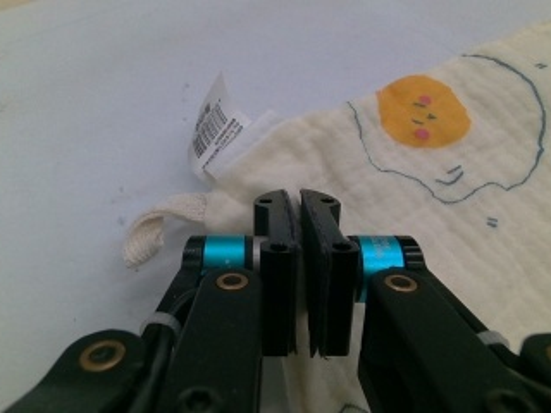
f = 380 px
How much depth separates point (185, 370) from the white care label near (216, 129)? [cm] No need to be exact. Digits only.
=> 6
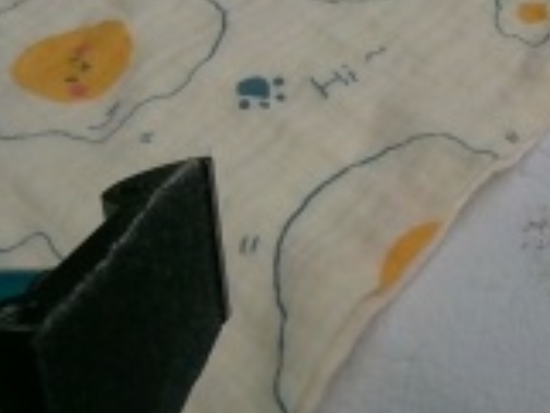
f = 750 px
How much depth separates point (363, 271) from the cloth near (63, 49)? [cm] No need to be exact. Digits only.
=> 7
